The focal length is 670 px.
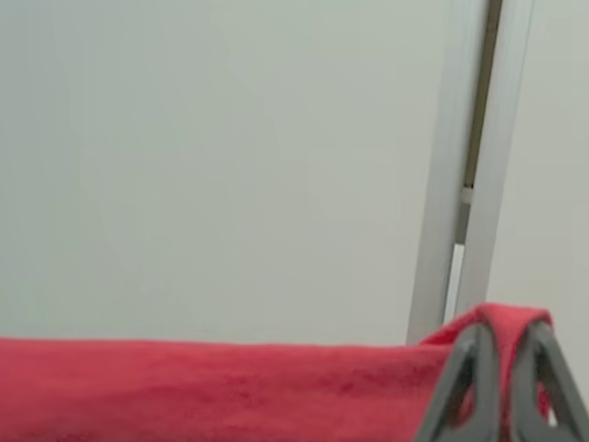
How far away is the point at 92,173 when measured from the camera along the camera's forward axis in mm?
913

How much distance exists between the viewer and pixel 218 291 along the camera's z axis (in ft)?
2.742

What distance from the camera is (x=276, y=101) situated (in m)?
0.808

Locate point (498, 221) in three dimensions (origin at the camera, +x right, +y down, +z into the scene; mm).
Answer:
(210, -2, 687)

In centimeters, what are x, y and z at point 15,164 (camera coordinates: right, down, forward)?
(-33.4, -6.6, 96.3)

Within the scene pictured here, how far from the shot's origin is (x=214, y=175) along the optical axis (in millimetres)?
840

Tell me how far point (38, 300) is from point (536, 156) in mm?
643

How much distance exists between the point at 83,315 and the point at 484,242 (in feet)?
1.672

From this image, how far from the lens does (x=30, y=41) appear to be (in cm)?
95.3

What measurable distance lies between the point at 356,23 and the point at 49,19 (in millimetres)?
394

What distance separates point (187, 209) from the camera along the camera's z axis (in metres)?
0.856

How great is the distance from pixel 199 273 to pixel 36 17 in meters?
0.379

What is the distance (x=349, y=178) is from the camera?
767 mm

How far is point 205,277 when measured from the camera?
33.21 inches

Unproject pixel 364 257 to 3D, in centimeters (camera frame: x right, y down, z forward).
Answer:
(7.6, 4.0, 75.7)

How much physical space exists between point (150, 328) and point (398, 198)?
0.347 m

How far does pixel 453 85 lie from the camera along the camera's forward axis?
0.717 metres
